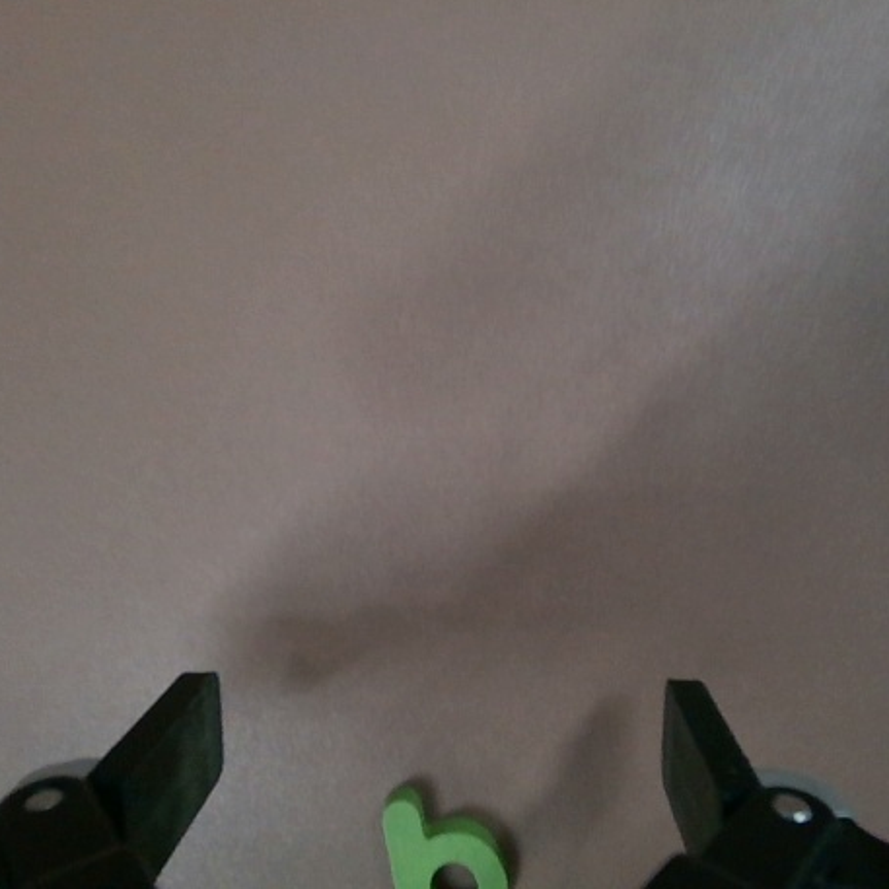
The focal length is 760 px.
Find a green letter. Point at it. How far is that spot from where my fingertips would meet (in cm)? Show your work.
Where the fingertips would meet: pixel (443, 715), depth: about 16.4 cm
Green letter: pixel (421, 849), depth: about 17.1 cm
Forward = object depth - fingertip depth = 17.1 - 16.4 = 0.7 cm
Right of the fingertips: about -0.6 cm
Down from the fingertips: about 3.3 cm
Distance = sqrt(forward^2 + right^2 + down^2) = sqrt(0.7^2 + (-0.6)^2 + 3.3^2) = 3.4 cm
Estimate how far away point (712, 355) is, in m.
0.18
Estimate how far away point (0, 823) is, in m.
0.10
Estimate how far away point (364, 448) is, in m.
0.18
